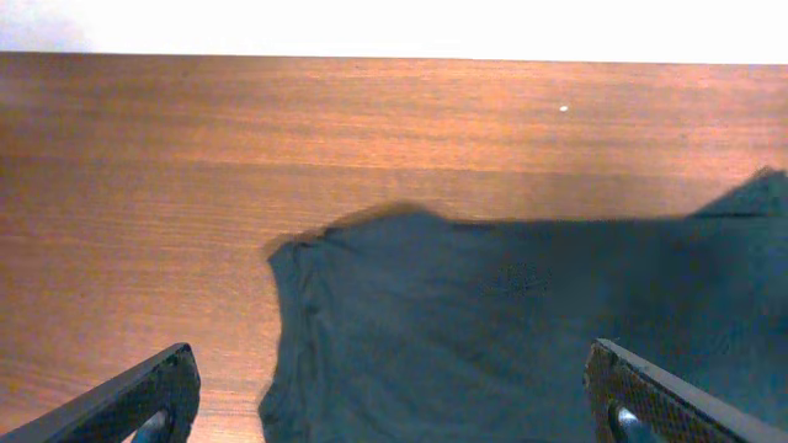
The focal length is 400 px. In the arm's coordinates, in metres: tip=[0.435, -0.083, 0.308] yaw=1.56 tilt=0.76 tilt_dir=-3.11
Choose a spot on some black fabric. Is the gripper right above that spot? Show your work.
Black fabric: pixel (447, 314)
Going straight down, the gripper lands at: (407, 351)
Gap right in the picture ≈ 0.041 m
Gap up in the picture ≈ 0.036 m
Picture right, in the arm's axes = (cos(yaw), sin(yaw)) = (cos(1.56), sin(1.56)) = (0.011, 1.000)
Picture up, in the arm's axes = (-sin(yaw), cos(yaw)) = (-1.000, 0.011)
Move = gap right · picture right + gap up · picture up = 0.041 · (0.011, 1.000) + 0.036 · (-1.000, 0.011) = (-0.036, 0.041) m
New position = tip + move = (0.435, -0.083) + (-0.036, 0.041) = (0.399, -0.042) m
Distance to move = √((-0.036)² + 0.041²) = 0.055 m
Lined up (within 0.02 m)? 0.055 ≥ 0.02, so no
